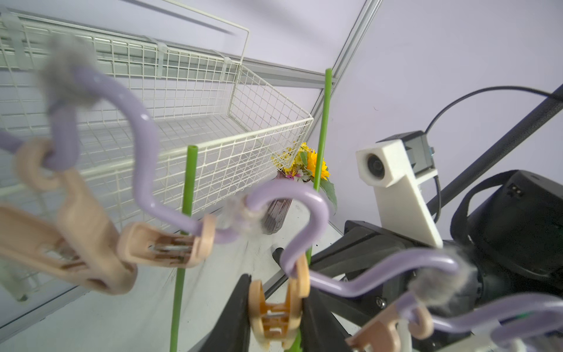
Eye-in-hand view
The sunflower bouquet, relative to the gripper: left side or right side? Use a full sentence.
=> From the hand's current position, the sunflower bouquet is to the right.
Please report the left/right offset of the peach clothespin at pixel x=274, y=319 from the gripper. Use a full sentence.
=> Compared with the fingertips, the peach clothespin at pixel x=274, y=319 sits off to the side by 0.1 cm to the left.
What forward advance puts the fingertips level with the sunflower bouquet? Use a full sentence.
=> In the pointing direction, the distance still to close between the jaws and the sunflower bouquet is 34.1 cm.
